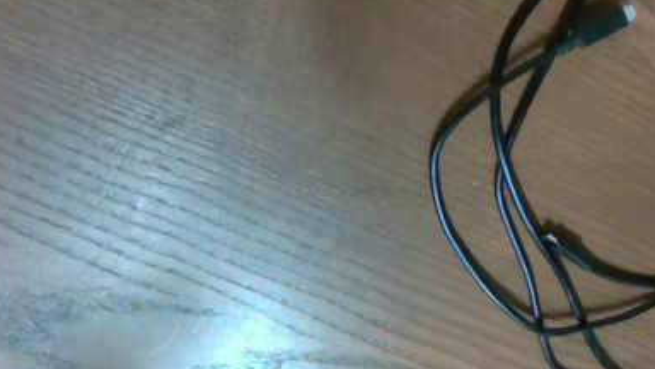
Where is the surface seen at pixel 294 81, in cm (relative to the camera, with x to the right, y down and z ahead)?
(-1.3, -4.2, 23.2)

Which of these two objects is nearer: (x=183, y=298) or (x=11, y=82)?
(x=11, y=82)

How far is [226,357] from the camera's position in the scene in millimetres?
262

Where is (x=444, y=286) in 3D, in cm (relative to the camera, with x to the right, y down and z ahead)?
(5.7, 4.9, 26.2)

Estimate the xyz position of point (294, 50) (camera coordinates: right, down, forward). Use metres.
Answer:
(-0.013, -0.054, 0.229)

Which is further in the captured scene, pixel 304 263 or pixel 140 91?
pixel 304 263

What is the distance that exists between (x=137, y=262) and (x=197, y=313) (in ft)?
0.11

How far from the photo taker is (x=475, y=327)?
0.883ft

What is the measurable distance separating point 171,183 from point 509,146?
14.7cm

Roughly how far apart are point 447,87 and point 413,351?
12.9 centimetres

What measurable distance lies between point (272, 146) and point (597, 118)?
0.15 metres

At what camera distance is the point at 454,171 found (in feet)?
0.81

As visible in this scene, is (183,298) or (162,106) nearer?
(162,106)

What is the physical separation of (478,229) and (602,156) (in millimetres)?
69

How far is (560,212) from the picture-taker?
0.844 feet

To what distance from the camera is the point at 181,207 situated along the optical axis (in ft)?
0.79

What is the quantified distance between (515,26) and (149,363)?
0.22 meters

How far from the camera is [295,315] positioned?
25.9cm

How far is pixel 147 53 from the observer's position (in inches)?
8.89

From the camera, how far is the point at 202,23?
225mm

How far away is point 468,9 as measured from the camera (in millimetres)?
230
